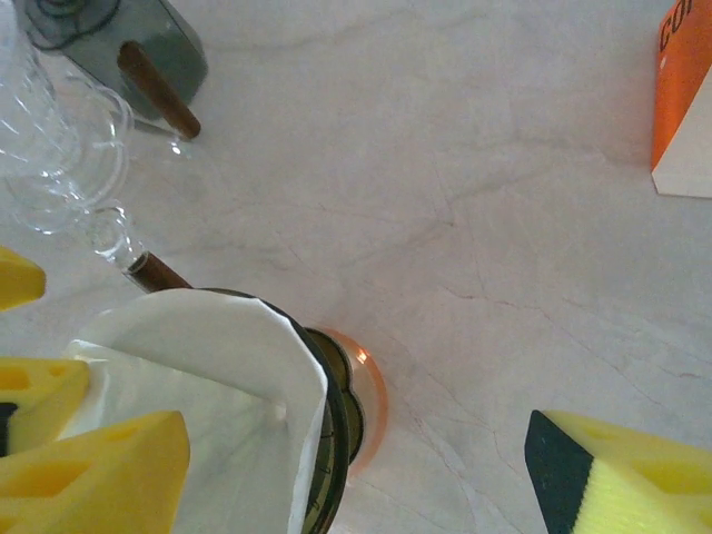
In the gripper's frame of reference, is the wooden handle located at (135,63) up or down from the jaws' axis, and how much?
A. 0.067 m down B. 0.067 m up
B
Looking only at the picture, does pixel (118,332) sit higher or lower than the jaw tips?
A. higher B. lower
A
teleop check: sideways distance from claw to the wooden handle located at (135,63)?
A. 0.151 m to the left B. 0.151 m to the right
A
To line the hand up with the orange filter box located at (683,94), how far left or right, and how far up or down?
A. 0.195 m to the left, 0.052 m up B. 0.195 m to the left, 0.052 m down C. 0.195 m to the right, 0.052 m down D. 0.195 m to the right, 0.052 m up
D
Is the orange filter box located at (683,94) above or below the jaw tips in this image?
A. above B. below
A
